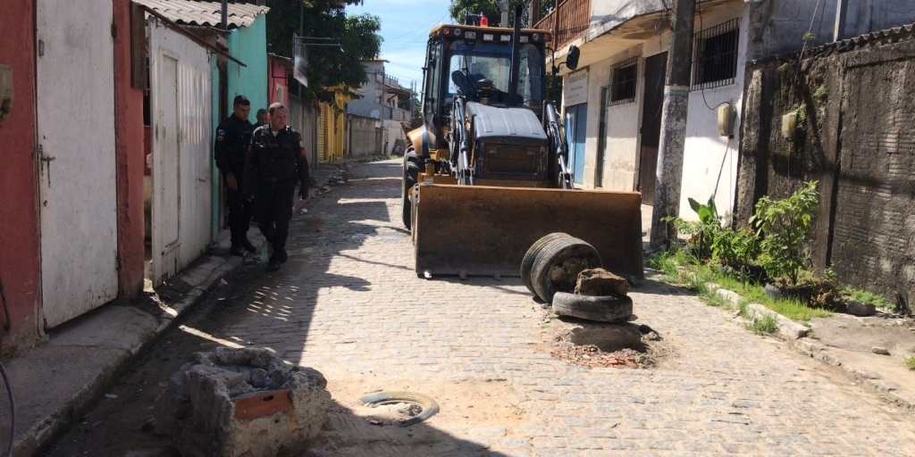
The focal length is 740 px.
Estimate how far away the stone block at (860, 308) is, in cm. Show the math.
Endpoints: (845, 306), (876, 311)
Real size ≈ 27.4 cm
Size in pixels = √((876 - 845)² + (311 - 306)²) = 31 px
Depth = focal length · real size / size in pixels = 740 · 27.4 / 31 = 654.1 cm
